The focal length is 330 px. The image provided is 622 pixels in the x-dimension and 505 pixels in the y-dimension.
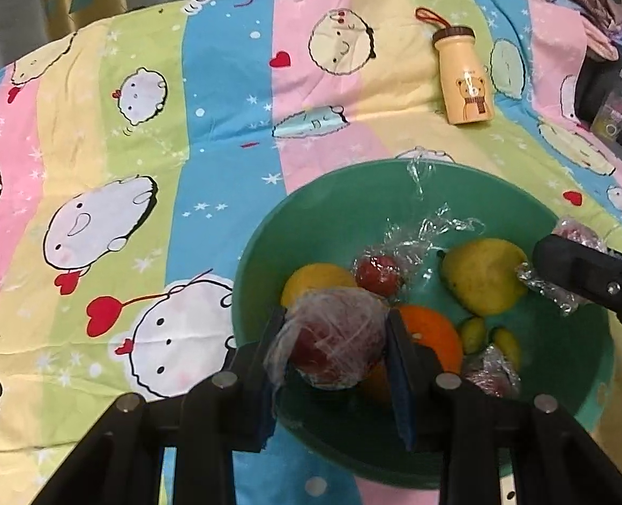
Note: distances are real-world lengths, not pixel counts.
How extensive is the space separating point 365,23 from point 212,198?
30.7 cm

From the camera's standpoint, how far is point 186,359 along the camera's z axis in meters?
0.211

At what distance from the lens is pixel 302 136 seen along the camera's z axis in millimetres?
395

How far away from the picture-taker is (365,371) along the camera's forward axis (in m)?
0.098

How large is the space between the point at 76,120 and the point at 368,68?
0.413m

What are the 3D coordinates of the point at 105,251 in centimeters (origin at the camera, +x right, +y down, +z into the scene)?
(-20.8, 0.2, 28.5)

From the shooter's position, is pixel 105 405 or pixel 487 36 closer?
pixel 105 405

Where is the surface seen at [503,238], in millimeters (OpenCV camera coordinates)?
(138, -9, 208)

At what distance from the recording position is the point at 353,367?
9.5 centimetres

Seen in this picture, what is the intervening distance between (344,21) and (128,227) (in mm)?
358

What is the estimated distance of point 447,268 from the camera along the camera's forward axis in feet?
0.703

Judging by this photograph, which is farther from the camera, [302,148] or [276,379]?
[302,148]

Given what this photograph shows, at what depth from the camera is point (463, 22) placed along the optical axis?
0.369 metres

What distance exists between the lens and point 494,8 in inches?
14.94

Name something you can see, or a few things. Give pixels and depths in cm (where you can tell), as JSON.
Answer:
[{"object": "cartoon-print cloth", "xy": [124, 126], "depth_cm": 37.2}, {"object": "pear", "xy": [484, 273], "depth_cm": 18.5}, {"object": "green bowl", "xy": [253, 260], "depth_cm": 17.7}, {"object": "lemon", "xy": [317, 279]}]

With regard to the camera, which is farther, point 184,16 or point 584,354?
point 184,16

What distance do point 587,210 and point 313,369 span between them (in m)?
0.365

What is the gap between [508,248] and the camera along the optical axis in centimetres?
18.5
